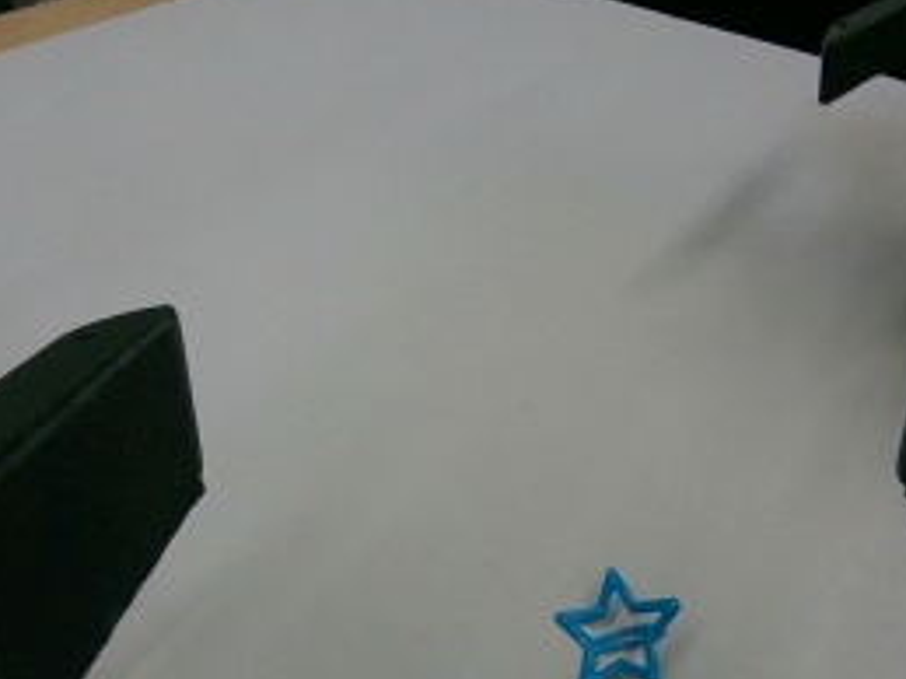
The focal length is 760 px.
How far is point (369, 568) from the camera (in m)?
0.206
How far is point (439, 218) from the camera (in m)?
0.323
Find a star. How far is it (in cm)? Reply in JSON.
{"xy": [617, 631], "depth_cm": 19.7}
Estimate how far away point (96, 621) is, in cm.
7.5
